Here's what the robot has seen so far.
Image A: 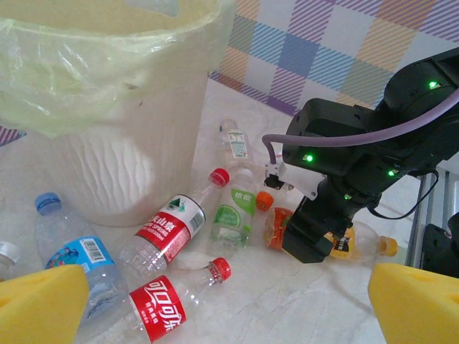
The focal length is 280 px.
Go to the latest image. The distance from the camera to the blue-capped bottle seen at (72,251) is 332 mm.
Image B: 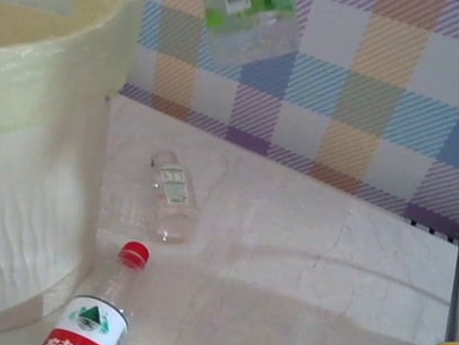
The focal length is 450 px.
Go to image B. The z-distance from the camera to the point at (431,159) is 730 mm.
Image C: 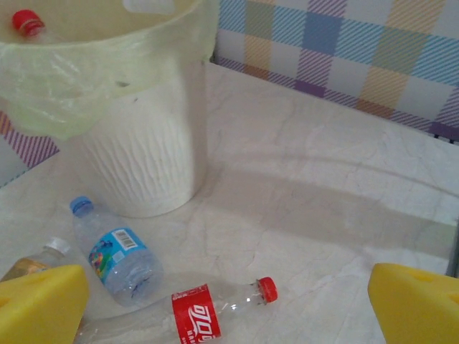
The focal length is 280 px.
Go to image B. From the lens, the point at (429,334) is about 533 mm away.
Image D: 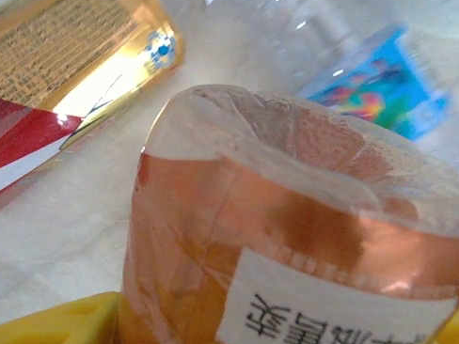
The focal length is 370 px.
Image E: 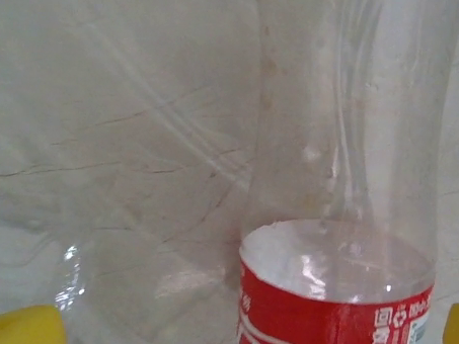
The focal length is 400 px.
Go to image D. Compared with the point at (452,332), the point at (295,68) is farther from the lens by 166 mm.
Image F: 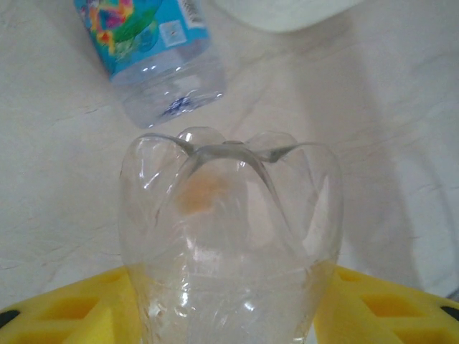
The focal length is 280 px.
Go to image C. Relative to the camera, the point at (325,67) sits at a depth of 721 mm.
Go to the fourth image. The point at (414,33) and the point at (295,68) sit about 92 mm from each other.
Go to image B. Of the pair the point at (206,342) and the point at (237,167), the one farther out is the point at (237,167).
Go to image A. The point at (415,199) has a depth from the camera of 584 mm.
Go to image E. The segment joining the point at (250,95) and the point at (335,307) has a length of 80 mm.
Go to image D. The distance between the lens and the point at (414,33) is 251 mm.
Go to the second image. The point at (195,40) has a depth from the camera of 817 mm.
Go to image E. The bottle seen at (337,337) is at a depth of 106 mm.
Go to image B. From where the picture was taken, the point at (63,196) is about 364 mm away.
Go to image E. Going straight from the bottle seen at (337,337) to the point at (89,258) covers 100 mm.
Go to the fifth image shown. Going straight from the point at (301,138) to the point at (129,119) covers 65 mm.
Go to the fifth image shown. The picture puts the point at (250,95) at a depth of 147 mm.
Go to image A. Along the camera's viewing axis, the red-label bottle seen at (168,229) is 379 mm out.
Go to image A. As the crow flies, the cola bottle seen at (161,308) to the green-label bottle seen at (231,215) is 158 mm.
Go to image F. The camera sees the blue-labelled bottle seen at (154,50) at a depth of 152 mm.
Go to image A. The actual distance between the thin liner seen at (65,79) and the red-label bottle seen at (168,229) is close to 220 mm.
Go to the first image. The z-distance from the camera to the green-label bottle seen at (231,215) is 416 mm.
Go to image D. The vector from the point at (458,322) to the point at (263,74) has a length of 188 mm.
